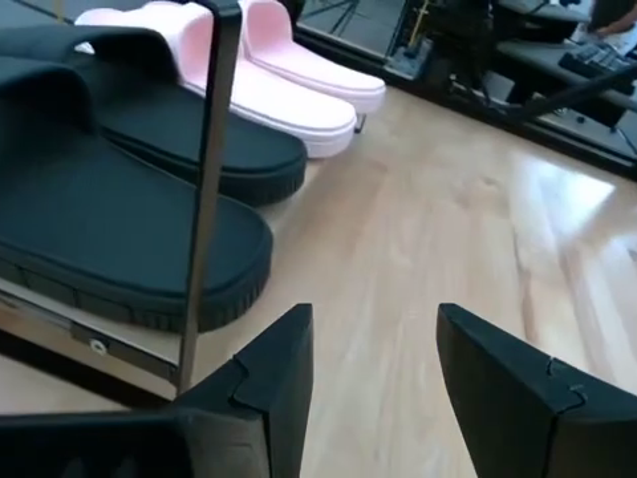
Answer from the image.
Q1. Of the surface at (420, 118) and the surface at (255, 259), which is a longer way from the camera?
A1. surface at (420, 118)

Q2. Locate any black slides and estimate the distance from the camera (cm).
A2. (81, 173), 20.7 cm

